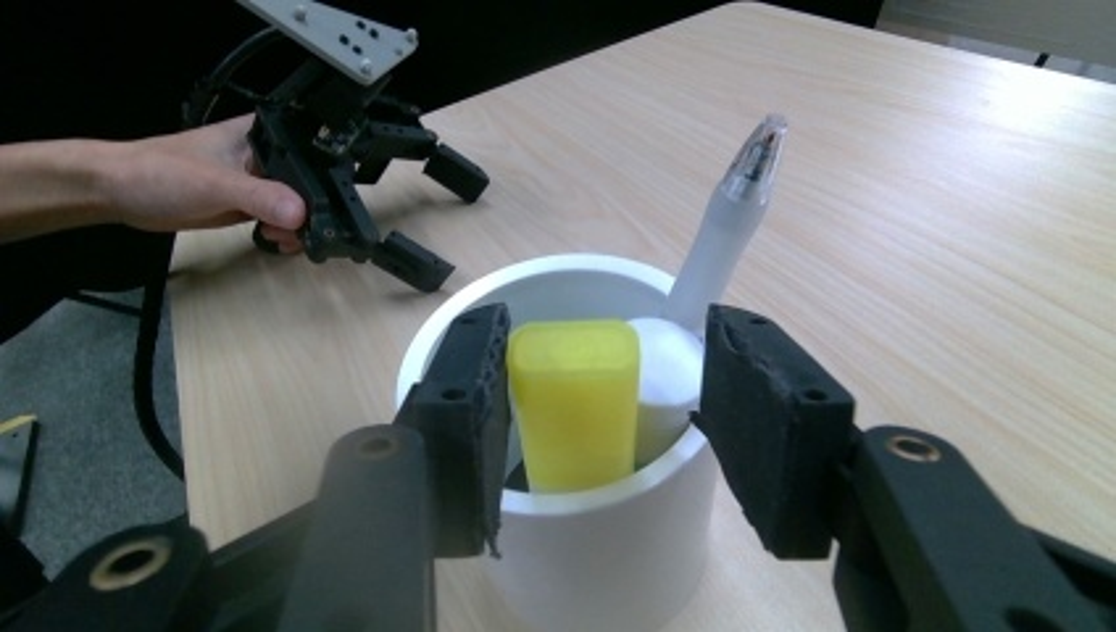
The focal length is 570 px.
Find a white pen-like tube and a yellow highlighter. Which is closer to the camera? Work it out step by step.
White pen-like tube: at (733, 211), depth: about 11.9 cm
Yellow highlighter: at (572, 356), depth: about 9.3 cm
Comparison: 9.3 < 11.9
Answer: yellow highlighter
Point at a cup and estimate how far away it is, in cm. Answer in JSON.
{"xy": [598, 570], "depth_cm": 14.0}
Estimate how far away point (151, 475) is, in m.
1.170
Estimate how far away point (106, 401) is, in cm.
134.4
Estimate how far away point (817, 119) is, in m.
0.407
